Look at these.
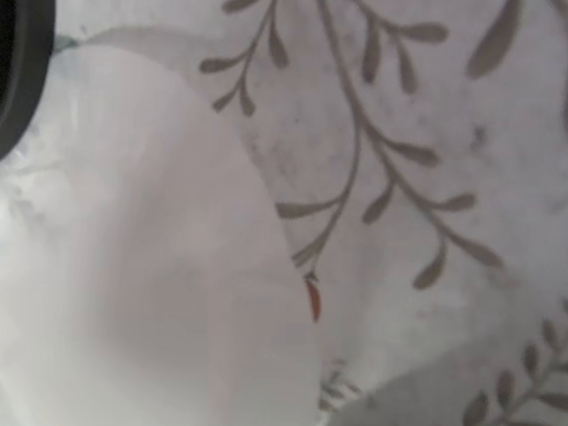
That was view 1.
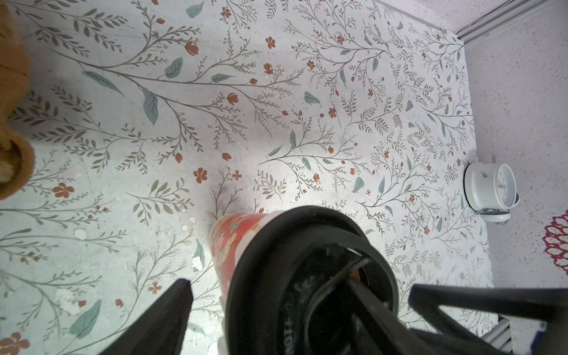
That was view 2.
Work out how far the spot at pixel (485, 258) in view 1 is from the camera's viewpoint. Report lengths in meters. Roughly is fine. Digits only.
0.09

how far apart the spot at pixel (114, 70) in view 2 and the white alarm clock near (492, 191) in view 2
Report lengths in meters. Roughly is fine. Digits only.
0.72

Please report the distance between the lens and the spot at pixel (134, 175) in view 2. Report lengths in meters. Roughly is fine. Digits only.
0.20

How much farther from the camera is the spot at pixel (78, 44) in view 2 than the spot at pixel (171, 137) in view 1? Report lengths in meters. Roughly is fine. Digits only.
0.09

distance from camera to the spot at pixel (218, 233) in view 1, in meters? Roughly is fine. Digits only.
0.10

